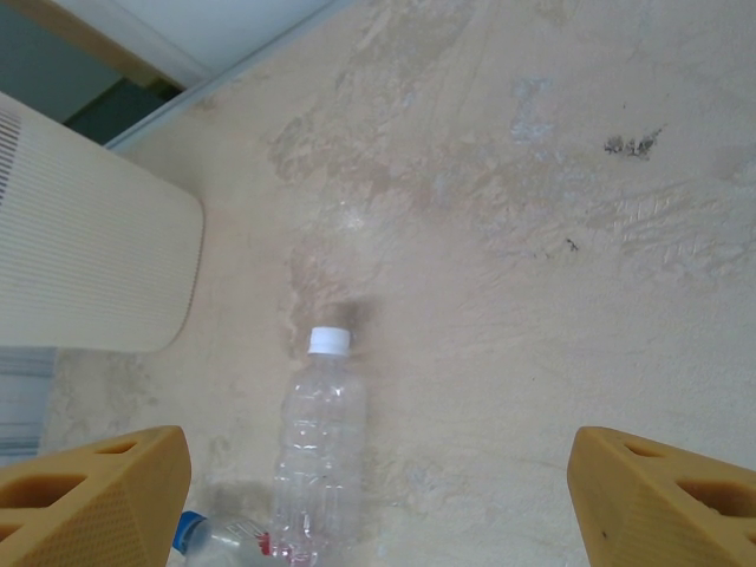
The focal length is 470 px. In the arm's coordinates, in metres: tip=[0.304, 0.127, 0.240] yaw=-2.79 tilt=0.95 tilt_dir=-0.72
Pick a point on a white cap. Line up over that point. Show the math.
White cap: pixel (326, 339)
Where the gripper would land: (593, 442)
Offset right in the image ≈ -0.168 m
Offset up in the image ≈ 0.072 m
Image right, in the arm's axes = (cos(yaw), sin(yaw)) = (cos(-2.79), sin(-2.79)) = (-0.939, -0.344)
Image up, in the arm's axes = (-sin(yaw), cos(yaw)) = (0.344, -0.939)
Move = offset right · image right + offset up · image up = -0.168 · (-0.939, -0.344) + 0.072 · (0.344, -0.939) = (0.183, -0.010) m
Goal = tip + move = (0.304, 0.127) + (0.183, -0.010) = (0.487, 0.117) m
Distance to move = √(0.183² + (-0.010)²) = 0.183 m
Lined up already (within 0.02 m)? 0.183 ≥ 0.02, so no
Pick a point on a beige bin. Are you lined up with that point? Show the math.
Beige bin: pixel (100, 239)
Where the gripper would land: (593, 442)
Offset right in the image ≈ -0.392 m
Offset up in the image ≈ 0.180 m
Image right, in the arm's axes = (cos(yaw), sin(yaw)) = (cos(-2.79), sin(-2.79)) = (-0.939, -0.344)
Image up, in the arm's axes = (-sin(yaw), cos(yaw)) = (0.344, -0.939)
Move = offset right · image right + offset up · image up = -0.392 · (-0.939, -0.344) + 0.180 · (0.344, -0.939) = (0.430, -0.034) m
Goal = tip + move = (0.304, 0.127) + (0.430, -0.034) = (0.734, 0.093) m
Distance to move = √(0.430² + (-0.034)²) = 0.431 m
Lined up (within 0.02 m)? 0.431 ≥ 0.02, so no
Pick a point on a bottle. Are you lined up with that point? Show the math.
Bottle: pixel (324, 412)
Where the gripper would land: (593, 442)
Offset right in the image ≈ -0.166 m
Offset up in the image ≈ 0.019 m
Image right, in the arm's axes = (cos(yaw), sin(yaw)) = (cos(-2.79), sin(-2.79)) = (-0.939, -0.344)
Image up, in the arm's axes = (-sin(yaw), cos(yaw)) = (0.344, -0.939)
Move = offset right · image right + offset up · image up = -0.166 · (-0.939, -0.344) + 0.019 · (0.344, -0.939) = (0.162, 0.039) m
Goal = tip + move = (0.304, 0.127) + (0.162, 0.039) = (0.466, 0.166) m
Distance to move = √(0.162² + 0.039²) = 0.167 m
Lined up (within 0.02 m)? 0.167 ≥ 0.02, so no
